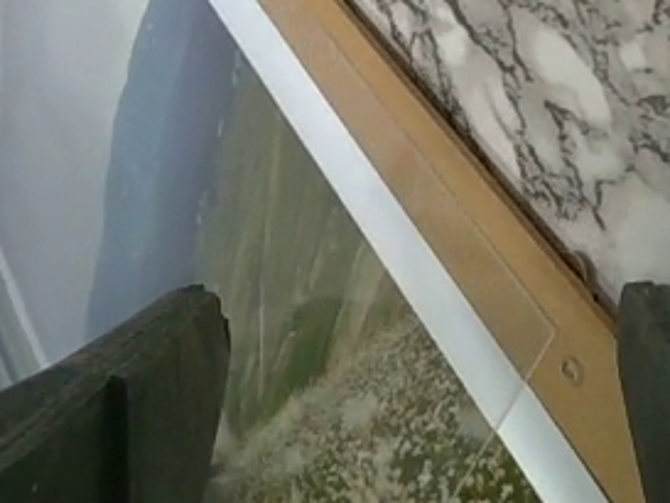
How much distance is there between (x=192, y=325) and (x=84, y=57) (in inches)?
9.68

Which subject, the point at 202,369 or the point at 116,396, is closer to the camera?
the point at 116,396

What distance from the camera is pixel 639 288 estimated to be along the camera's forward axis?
13.5 cm

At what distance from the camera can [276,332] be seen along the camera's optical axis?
26.4 cm

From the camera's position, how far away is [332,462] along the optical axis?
24.9 cm

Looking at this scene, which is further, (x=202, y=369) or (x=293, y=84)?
(x=293, y=84)

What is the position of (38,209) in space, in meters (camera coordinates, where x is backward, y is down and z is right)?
(-0.453, -0.020, -0.132)

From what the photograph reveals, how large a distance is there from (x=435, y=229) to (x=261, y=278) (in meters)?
0.088

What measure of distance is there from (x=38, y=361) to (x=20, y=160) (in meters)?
0.109

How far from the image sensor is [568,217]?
0.161 m

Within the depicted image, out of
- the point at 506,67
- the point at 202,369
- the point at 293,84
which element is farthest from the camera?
the point at 293,84

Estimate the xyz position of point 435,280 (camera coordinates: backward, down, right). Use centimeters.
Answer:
(-18.8, 0.6, 2.0)

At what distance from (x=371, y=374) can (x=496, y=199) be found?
0.066m

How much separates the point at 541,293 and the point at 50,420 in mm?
93

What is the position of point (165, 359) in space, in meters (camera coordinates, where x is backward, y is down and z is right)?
(-0.118, 0.012, -0.019)

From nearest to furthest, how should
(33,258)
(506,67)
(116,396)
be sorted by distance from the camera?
(116,396)
(506,67)
(33,258)

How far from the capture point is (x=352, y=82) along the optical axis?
0.201 metres

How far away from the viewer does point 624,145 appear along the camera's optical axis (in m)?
0.146

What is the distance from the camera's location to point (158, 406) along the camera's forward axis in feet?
0.383

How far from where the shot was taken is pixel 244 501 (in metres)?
0.308

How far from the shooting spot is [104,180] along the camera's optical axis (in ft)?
1.184

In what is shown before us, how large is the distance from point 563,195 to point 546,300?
0.019 m

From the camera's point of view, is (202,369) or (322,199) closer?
(202,369)
